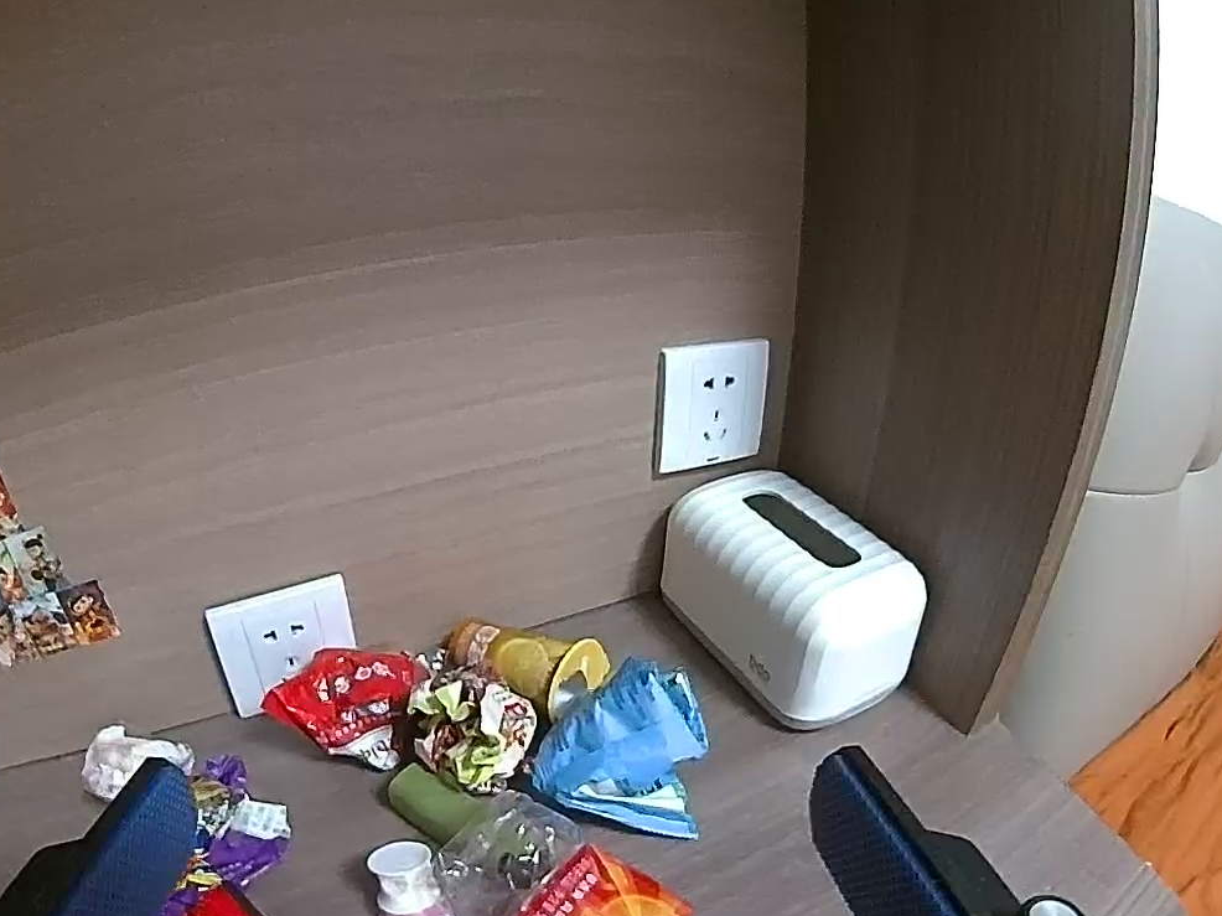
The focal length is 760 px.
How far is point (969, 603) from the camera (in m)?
0.39
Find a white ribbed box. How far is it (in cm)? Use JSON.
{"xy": [791, 610], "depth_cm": 40.6}
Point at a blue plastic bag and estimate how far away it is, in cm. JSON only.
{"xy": [630, 746], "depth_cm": 35.9}
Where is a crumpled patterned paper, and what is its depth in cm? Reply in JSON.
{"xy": [475, 728], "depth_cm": 37.5}
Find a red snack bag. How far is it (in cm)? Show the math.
Pixel: (338, 697)
Endpoints: (292, 675), (401, 717)
Span in pixels = sqrt((401 - 292)**2 + (717 - 675)**2) = 117 px
Physical span ~ 6.5 cm
Depth = focal length * physical span / span in pixels = 760 * 6.5 / 117 = 42.2 cm
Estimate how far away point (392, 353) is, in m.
0.39
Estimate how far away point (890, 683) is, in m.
0.43
